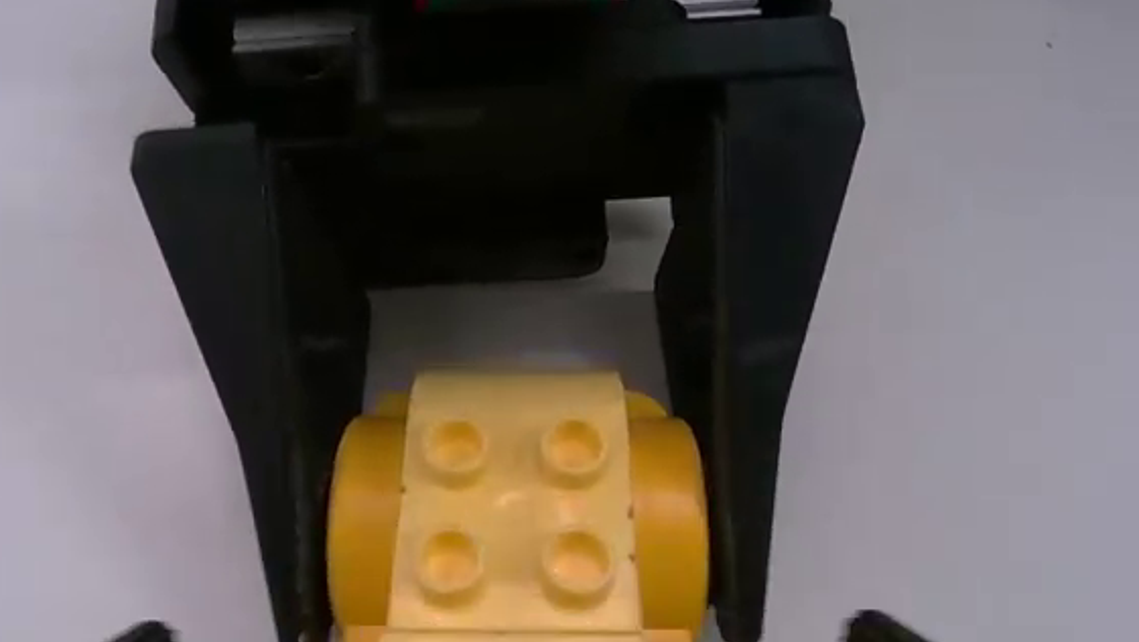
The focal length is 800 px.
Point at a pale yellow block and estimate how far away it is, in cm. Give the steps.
Position in the image: (514, 539)
Endpoints: (403, 502), (630, 502)
Size in the image = 630 - 403 = 227 px
True size ≈ 3.0 cm
Distance from the camera = focal length · true size / size in the image = 800 · 3.0 / 227 = 10.6 cm
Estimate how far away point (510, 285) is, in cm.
18.0
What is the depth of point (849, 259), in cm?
18.3
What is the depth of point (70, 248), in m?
0.189
